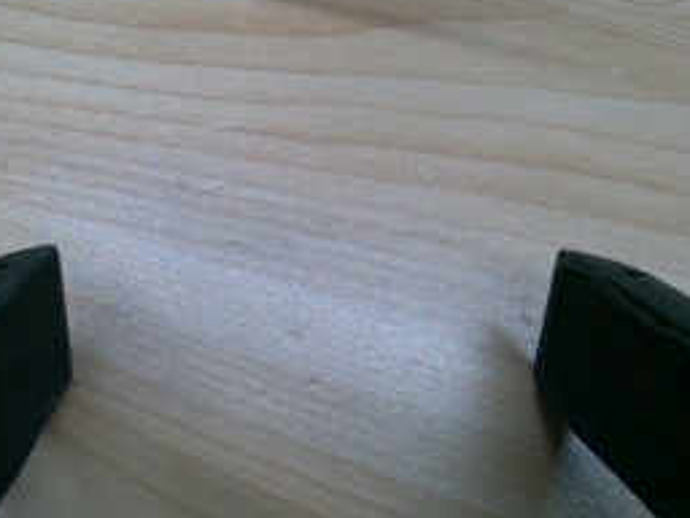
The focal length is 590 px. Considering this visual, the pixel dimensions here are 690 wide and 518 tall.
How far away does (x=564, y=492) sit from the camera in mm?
98

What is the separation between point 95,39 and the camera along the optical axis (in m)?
0.129

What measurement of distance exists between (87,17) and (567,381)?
126mm

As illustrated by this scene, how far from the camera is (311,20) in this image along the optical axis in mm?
140

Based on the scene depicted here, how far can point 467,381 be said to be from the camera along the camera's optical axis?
104 mm

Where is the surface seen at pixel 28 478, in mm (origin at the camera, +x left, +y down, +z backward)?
(50, 35, -85)

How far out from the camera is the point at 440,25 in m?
0.144

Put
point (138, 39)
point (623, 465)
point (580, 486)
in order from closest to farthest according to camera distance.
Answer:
point (623, 465), point (580, 486), point (138, 39)

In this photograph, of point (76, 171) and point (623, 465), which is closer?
point (623, 465)

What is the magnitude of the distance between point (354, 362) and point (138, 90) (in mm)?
75

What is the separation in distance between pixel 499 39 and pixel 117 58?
89 mm

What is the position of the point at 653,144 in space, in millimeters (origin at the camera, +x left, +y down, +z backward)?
(-64, -24, -135)

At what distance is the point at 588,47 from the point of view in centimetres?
14.7

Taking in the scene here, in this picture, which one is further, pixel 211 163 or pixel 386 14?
pixel 386 14

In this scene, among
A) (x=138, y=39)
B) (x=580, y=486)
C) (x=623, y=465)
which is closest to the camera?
(x=623, y=465)

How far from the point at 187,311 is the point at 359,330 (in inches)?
1.22

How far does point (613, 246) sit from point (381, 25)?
0.071m

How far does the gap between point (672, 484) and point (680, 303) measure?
22 millimetres

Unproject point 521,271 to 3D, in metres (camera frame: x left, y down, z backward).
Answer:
(-0.032, 0.002, -0.116)

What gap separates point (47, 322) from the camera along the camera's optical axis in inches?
3.00

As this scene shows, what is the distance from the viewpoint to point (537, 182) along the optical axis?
126 millimetres

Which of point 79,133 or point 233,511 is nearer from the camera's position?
point 233,511

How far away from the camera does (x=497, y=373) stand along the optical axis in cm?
10.6
